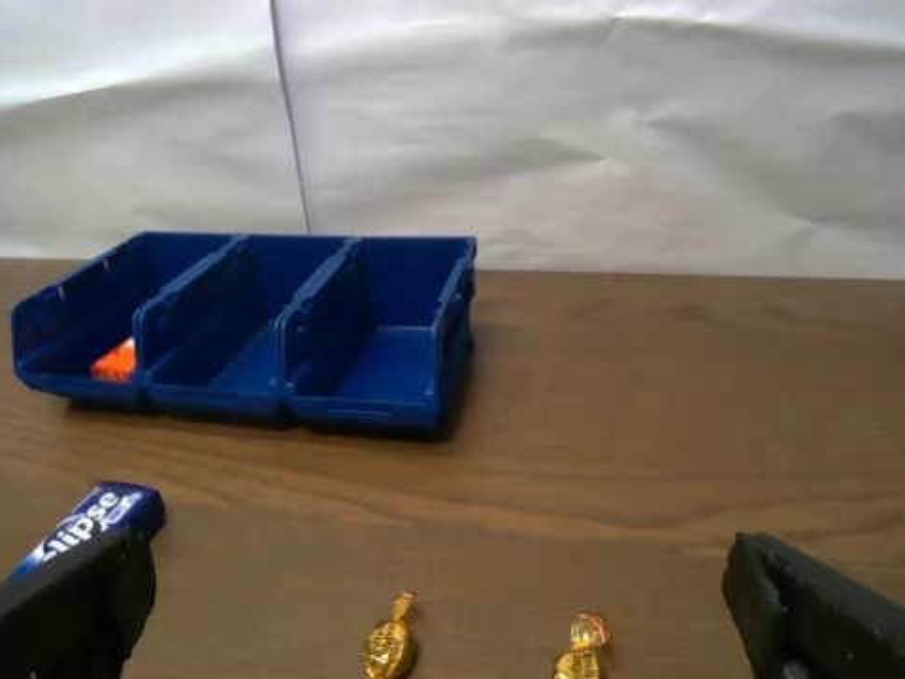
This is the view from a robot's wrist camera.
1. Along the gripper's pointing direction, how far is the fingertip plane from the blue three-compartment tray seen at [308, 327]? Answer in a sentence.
The fingertips would draw level with the blue three-compartment tray seen at [308, 327] after a forward move of 28.0 cm.
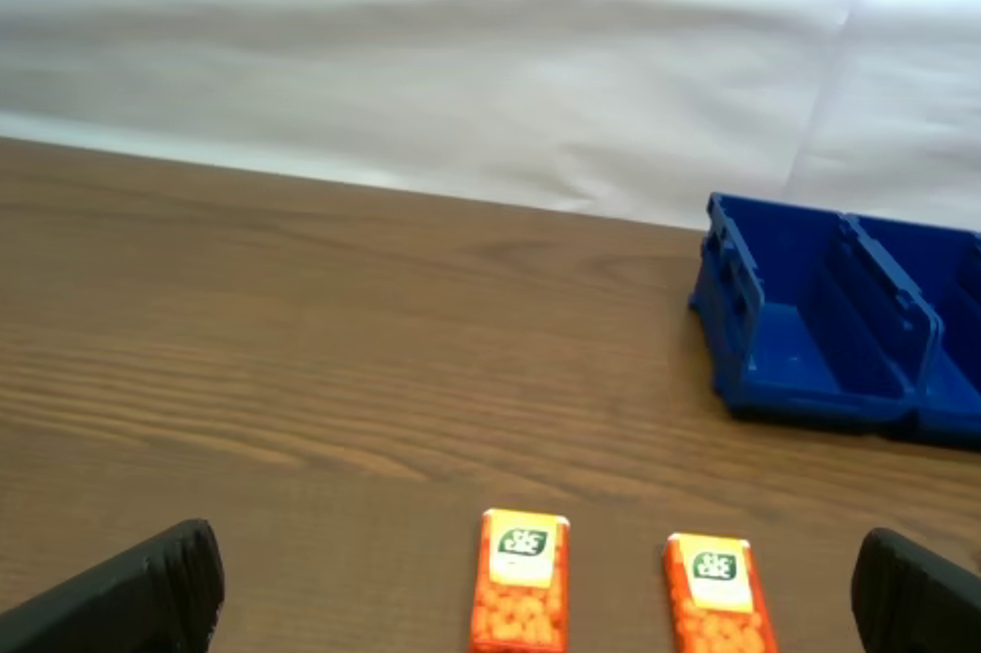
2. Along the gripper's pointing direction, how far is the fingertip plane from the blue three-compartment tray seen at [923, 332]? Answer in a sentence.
The fingertips would draw level with the blue three-compartment tray seen at [923, 332] after a forward move of 25.4 cm.
